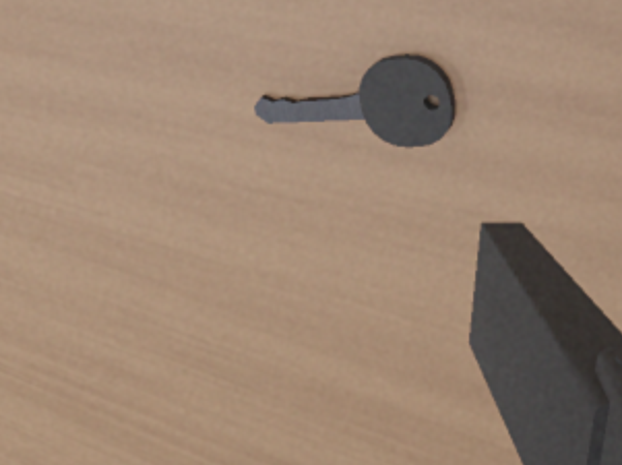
Which one is more distant from the lens: pixel column 337, row 118 or pixel column 91, row 319?
Answer: pixel column 91, row 319
Let me know whether the key at column 381, row 102 is farther from the camera than 10 cm. True or false?
Answer: true
Need the closer of pixel column 21, row 329 and pixel column 44, row 116 to the camera.
Answer: pixel column 44, row 116
Please determine how far apart the key at column 381, row 102 and pixel column 91, row 319 are. In cm, please. Just the number.
Answer: 16.0
Distance from camera: which is greater, pixel column 46, row 406 or pixel column 579, row 17?
Answer: pixel column 46, row 406
Give me the depth of pixel column 468, row 108. In cm, please. Just the number.
Answer: 21.4
